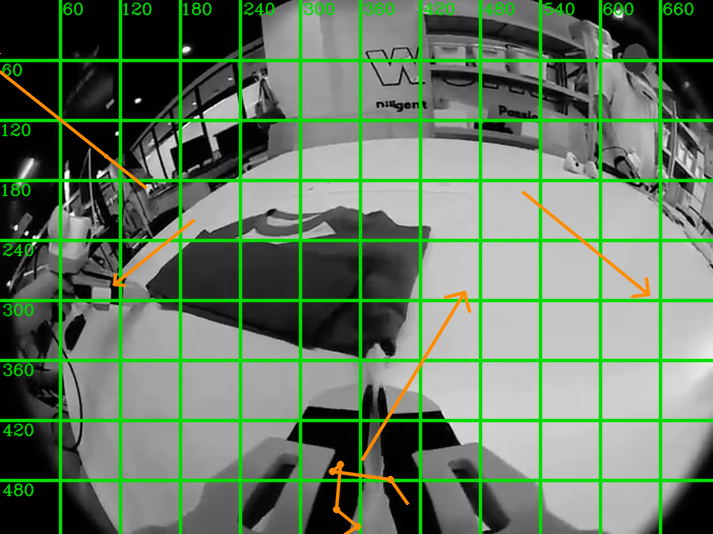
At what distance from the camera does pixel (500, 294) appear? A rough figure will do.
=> 0.16 m
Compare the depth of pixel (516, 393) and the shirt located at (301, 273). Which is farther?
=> the shirt located at (301, 273)
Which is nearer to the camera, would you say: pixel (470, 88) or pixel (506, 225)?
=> pixel (506, 225)
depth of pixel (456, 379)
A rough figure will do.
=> 0.12 m
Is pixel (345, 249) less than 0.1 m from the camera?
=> no
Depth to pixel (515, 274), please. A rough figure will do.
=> 0.18 m
